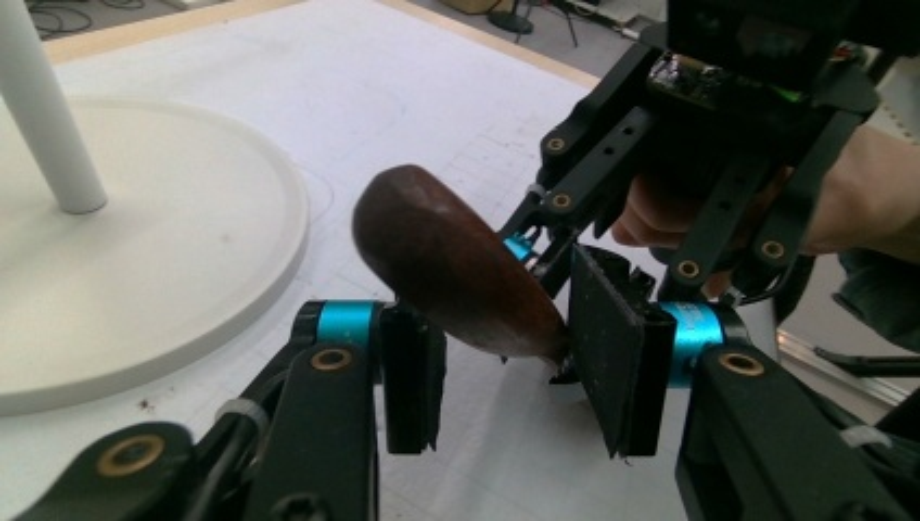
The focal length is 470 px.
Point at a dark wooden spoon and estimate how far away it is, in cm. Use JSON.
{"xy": [430, 246], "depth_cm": 6.8}
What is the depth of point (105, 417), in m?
0.171
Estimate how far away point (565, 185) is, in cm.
14.8
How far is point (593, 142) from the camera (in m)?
0.161
